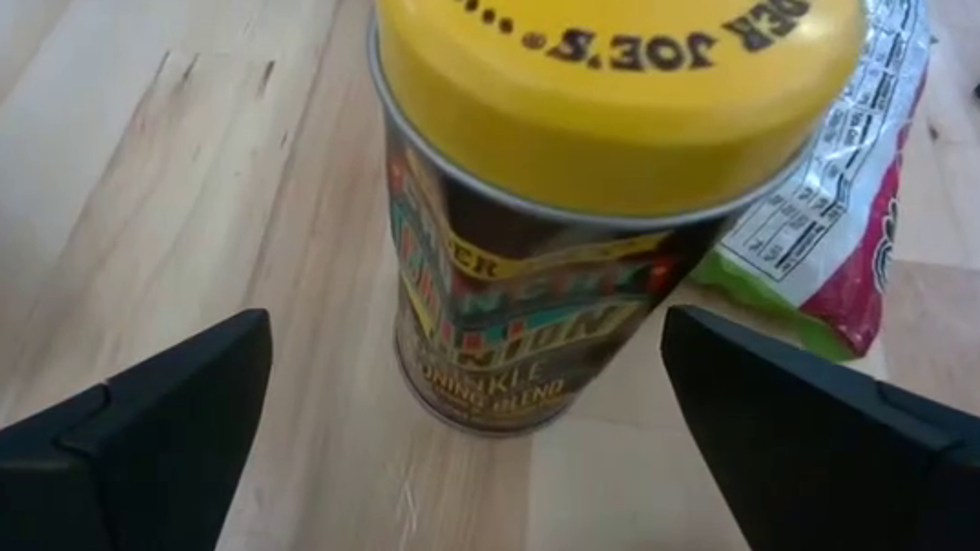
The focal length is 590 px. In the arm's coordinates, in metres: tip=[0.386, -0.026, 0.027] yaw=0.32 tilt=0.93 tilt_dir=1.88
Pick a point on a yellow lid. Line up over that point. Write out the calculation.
Yellow lid: pixel (603, 135)
Going straight down, the gripper lands at: (478, 335)
Gap right in the image ≈ 0.005 m
Gap up in the image ≈ -0.011 m (as if seen from straight overhead; perspective puts the point's pixel above the landing spot)
Image right, in the arm's axes = (cos(yaw), sin(yaw)) = (cos(0.32), sin(0.32)) = (0.949, 0.315)
Image up, in the arm's axes = (-sin(yaw), cos(yaw)) = (-0.315, 0.949)
Move = gap right × image right + gap up × image up = 0.005 × (0.949, 0.315) + (-0.011) × (-0.315, 0.949) = (0.008, -0.009) m
Target = tip + move = (0.386, -0.026) + (0.008, -0.009) = (0.394, -0.035) m
Distance to move = √(0.008² + (-0.009)²) = 0.012 m
Lined up to begin with (within 0.02 m)? 0.012 < 0.02, so yes
